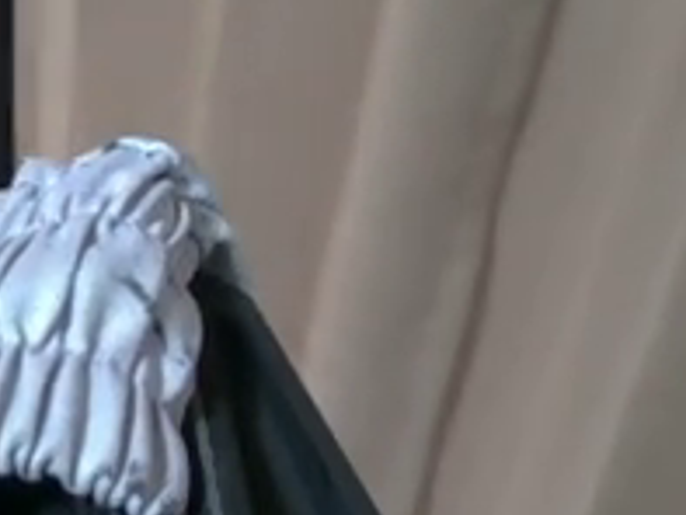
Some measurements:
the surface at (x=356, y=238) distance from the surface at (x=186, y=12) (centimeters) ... 22.2
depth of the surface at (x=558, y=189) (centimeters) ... 82.3
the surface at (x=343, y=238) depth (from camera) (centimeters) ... 89.7
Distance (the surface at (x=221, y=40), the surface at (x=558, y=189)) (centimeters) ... 28.1
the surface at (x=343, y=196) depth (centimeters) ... 87.5
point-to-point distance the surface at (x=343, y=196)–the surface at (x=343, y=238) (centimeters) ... 3.8
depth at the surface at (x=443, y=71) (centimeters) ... 82.6
